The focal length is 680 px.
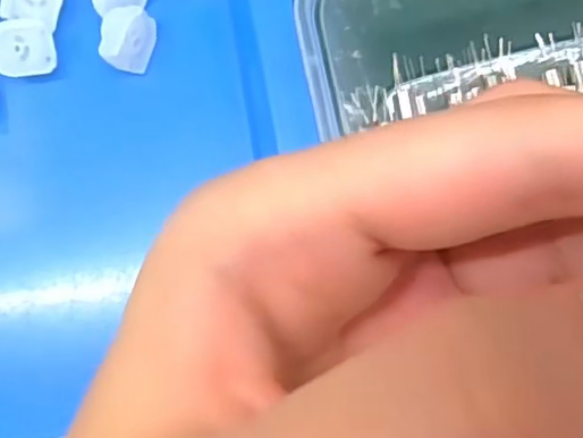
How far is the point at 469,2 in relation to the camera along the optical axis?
0.206 metres

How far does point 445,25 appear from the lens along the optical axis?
208 millimetres

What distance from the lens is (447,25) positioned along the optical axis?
208mm

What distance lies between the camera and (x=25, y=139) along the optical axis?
0.224 m
